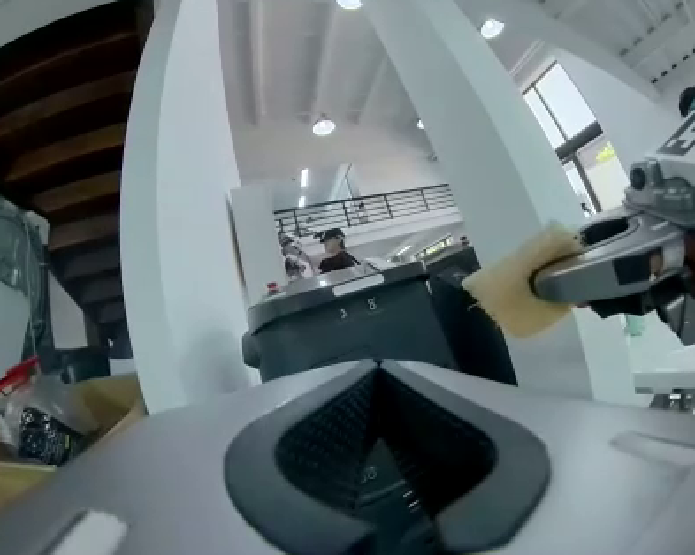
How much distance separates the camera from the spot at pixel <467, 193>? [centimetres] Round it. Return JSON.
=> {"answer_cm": 66}
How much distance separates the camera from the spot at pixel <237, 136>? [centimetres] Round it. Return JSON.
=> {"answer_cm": 546}
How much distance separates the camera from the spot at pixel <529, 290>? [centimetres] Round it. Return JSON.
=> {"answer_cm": 16}
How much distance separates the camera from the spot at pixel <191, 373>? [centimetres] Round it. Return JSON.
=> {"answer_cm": 56}
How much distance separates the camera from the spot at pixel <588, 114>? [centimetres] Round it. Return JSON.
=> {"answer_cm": 351}
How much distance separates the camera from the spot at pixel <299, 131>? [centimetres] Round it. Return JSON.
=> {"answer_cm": 578}
